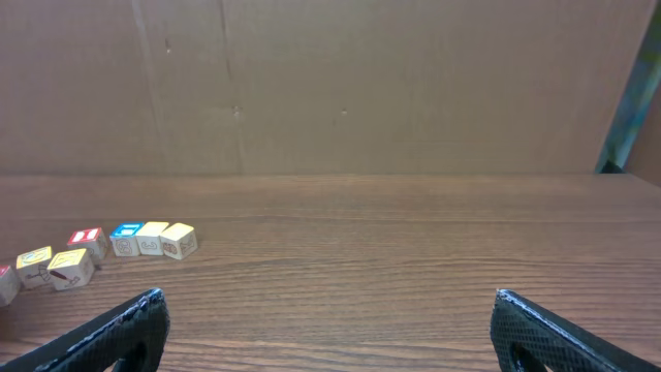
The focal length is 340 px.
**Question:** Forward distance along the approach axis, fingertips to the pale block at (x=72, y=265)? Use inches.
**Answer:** 8.4 in

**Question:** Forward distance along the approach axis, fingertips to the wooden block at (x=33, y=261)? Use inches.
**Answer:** 8.5 in

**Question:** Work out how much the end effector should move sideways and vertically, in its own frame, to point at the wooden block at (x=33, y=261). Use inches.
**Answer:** Left by 12.5 in, then down by 6.0 in

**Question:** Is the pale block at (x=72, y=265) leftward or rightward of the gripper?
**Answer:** Left

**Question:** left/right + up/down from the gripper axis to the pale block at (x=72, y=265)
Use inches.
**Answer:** Left by 10.8 in, then down by 6.1 in

